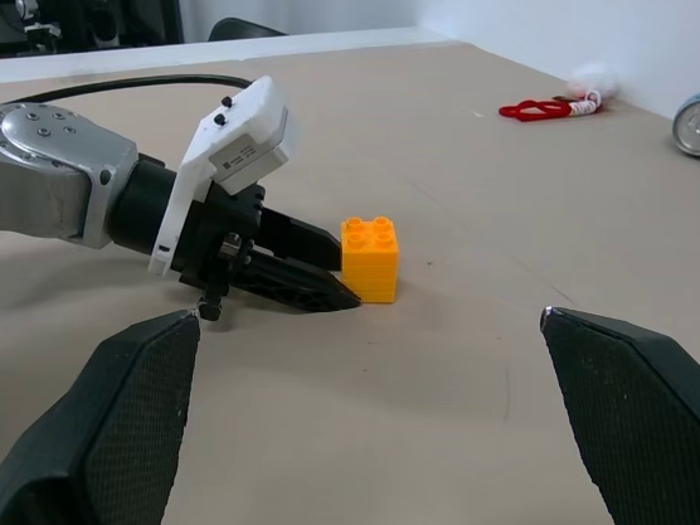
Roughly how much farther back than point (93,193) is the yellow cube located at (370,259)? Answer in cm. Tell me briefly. About 3.9 centimeters further away.
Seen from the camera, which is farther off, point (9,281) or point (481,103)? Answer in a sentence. I think point (481,103).
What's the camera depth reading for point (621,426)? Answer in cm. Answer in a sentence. It's roughly 7.7 centimeters from the lens.
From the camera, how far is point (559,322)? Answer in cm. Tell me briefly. 9.7 centimeters from the camera.
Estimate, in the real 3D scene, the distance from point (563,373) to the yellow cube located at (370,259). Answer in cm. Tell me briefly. About 18.5 centimeters, straight-line.
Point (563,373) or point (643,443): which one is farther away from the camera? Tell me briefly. Looks like point (563,373).
